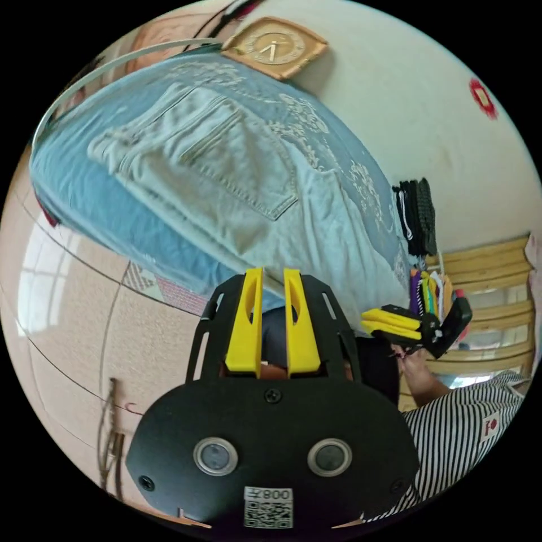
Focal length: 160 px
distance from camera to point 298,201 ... 27.3 cm.
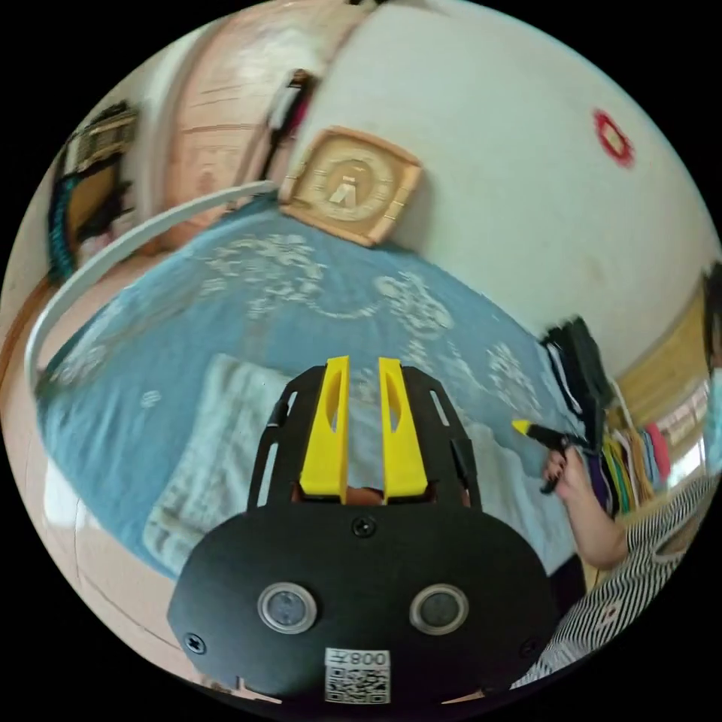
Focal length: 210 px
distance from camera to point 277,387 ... 23.3 cm.
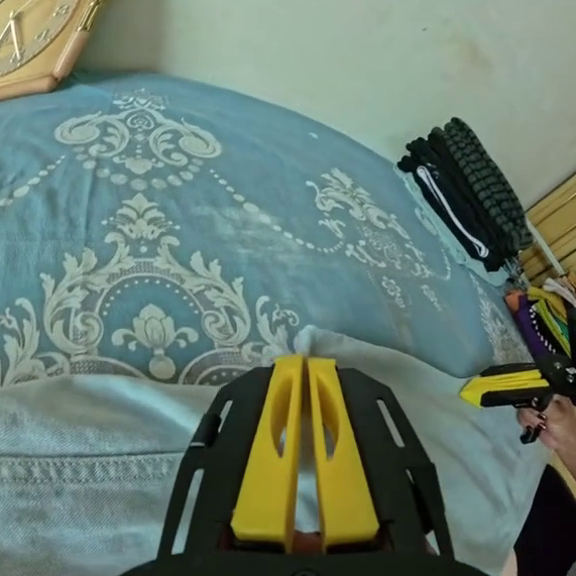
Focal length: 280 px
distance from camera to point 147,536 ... 9.5 cm.
